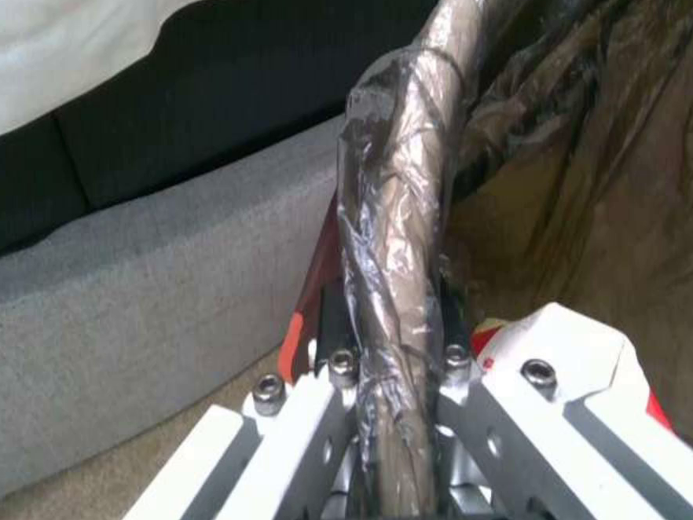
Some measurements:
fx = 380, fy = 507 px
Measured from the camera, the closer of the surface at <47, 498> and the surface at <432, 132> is the surface at <432, 132>.
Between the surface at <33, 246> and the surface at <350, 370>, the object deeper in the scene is the surface at <33, 246>.
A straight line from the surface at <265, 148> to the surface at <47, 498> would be 297mm long.
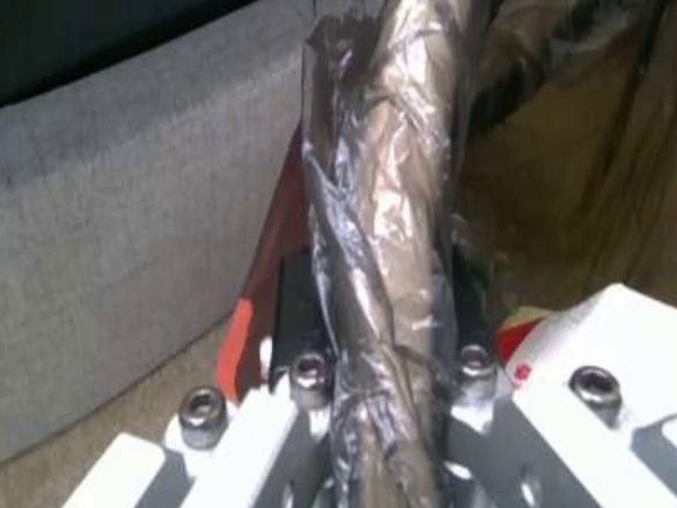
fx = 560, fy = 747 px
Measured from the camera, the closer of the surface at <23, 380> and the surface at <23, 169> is the surface at <23, 169>.
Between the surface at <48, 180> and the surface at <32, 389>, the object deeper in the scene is the surface at <32, 389>.
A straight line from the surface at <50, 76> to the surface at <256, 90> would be 100mm long.
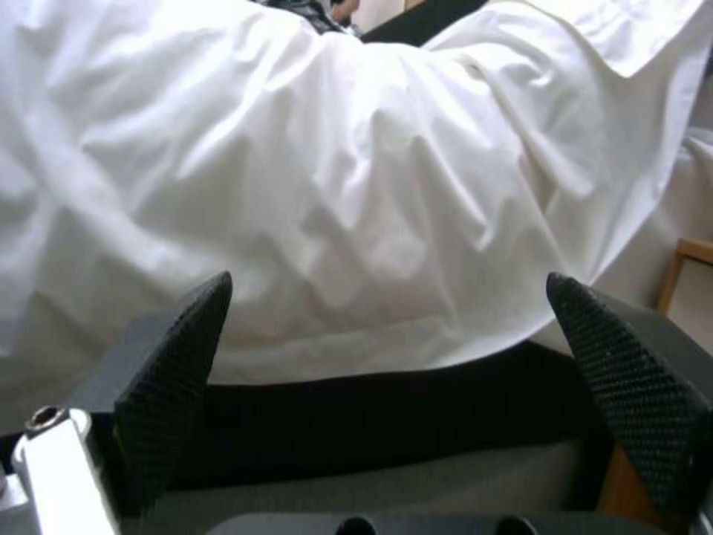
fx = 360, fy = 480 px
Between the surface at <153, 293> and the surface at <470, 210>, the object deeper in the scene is the surface at <470, 210>.
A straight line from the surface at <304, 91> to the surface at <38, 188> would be 188mm long.
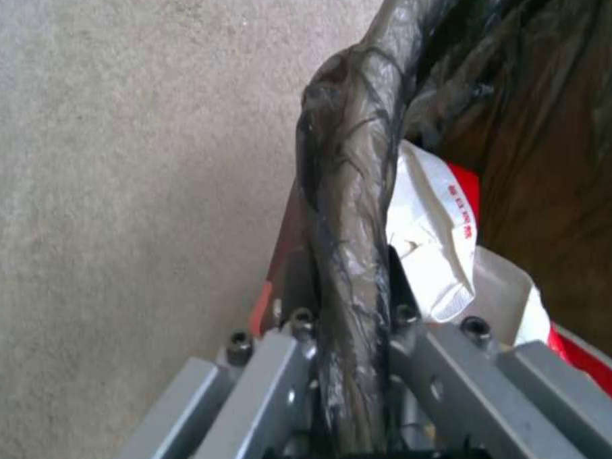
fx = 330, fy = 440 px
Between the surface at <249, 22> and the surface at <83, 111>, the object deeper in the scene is the surface at <249, 22>.
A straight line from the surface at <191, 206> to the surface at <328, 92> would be 265mm long.
